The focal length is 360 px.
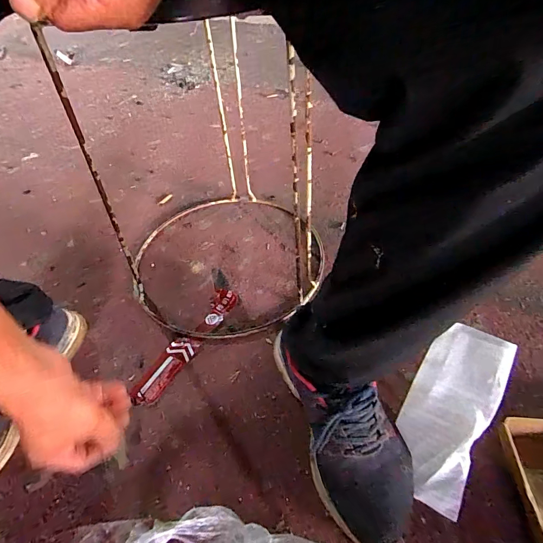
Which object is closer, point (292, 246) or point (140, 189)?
point (292, 246)

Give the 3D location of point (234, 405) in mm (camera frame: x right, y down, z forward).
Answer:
(-52, 188, 508)

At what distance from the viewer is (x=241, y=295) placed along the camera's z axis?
0.64m

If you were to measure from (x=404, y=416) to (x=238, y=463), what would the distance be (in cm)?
21.7

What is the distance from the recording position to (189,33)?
1.57m

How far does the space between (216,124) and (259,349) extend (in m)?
0.74

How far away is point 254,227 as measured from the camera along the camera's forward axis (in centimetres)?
75.2

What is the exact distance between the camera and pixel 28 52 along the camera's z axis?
132.5 centimetres

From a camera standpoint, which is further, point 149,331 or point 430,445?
point 149,331

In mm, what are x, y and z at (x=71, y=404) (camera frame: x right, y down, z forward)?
(-177, 118, 321)

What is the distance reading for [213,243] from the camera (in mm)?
729

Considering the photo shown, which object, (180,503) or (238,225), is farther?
(238,225)

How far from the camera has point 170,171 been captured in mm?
906

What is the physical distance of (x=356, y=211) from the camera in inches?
11.13

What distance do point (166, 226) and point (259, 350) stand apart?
36.1cm

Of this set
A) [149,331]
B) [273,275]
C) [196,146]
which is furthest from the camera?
[196,146]

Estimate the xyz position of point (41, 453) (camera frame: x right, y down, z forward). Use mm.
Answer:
(-207, 164, 325)

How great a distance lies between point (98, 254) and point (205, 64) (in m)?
1.03

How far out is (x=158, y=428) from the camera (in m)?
0.49

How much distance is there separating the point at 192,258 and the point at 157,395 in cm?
27.6

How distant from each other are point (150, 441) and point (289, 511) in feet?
0.65

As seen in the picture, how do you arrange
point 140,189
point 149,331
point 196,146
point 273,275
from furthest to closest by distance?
point 196,146 > point 140,189 > point 273,275 > point 149,331

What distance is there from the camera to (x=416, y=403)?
17.49 inches
